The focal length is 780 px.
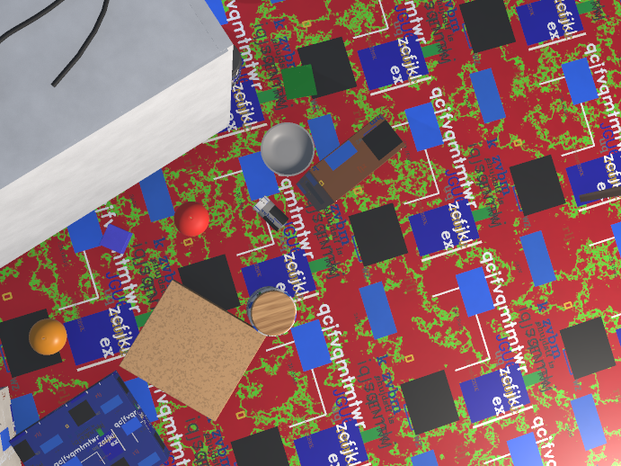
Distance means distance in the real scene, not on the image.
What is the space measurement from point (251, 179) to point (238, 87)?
170 millimetres

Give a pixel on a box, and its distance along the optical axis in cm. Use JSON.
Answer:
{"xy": [92, 443], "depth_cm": 132.6}

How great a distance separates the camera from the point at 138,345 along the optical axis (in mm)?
1340

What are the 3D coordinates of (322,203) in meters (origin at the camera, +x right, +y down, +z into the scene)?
(0.020, -0.050, 1.331)

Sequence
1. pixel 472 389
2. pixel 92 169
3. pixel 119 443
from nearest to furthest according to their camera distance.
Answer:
pixel 92 169, pixel 119 443, pixel 472 389

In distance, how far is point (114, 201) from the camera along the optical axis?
139.9 centimetres

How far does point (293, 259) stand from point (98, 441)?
456mm

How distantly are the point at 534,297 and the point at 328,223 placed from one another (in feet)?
1.369

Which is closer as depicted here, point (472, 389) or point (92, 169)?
point (92, 169)

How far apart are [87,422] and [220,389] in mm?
227

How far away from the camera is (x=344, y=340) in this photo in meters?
1.435

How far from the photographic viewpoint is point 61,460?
1.319 metres

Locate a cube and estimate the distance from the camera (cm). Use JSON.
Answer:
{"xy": [116, 238], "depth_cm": 135.8}

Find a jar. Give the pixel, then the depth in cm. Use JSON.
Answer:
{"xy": [271, 311], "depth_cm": 128.4}

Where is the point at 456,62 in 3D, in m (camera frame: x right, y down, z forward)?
(0.279, -0.324, 1.480)

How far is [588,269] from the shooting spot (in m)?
1.492

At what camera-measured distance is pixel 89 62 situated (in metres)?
0.895

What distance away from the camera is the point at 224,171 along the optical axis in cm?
142.3

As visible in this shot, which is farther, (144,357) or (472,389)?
(472,389)

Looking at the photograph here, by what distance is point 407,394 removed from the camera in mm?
1444

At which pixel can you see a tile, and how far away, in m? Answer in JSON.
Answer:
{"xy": [298, 82], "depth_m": 1.441}
